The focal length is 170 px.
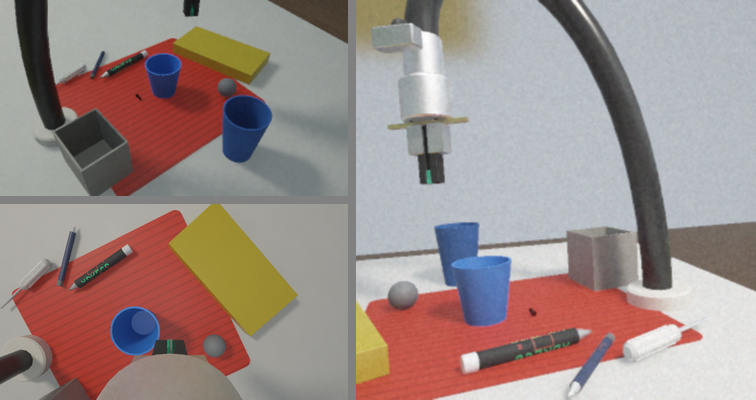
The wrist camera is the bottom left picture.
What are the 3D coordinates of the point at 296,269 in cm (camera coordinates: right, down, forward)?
(24.7, -6.6, 33.8)

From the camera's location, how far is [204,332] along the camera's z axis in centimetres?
34.4

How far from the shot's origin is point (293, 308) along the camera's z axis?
34.3 centimetres

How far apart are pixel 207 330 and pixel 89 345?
0.805ft

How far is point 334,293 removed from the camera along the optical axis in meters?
0.341

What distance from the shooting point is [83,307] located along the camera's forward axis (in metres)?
0.341

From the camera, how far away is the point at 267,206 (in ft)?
1.088

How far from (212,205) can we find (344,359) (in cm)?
41.1

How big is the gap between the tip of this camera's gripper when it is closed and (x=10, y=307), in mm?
380

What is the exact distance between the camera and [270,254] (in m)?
0.337

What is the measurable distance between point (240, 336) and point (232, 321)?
0.115ft

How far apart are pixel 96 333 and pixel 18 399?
222 mm

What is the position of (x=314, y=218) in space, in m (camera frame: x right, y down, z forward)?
(0.279, -0.164, 0.333)

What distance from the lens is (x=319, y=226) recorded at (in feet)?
1.095

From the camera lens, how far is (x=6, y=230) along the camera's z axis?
33.4 centimetres

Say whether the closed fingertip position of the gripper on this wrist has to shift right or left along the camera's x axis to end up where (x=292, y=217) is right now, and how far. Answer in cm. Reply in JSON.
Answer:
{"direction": "right", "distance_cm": 23.8}

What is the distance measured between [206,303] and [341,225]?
0.308m

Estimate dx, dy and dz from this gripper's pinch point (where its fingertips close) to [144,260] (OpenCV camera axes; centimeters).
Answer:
(-5.4, -12.8, 17.8)

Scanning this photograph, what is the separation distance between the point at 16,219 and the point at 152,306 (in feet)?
1.048

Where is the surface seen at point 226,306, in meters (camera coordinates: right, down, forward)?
(0.098, 0.009, 0.310)

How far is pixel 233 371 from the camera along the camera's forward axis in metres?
0.348
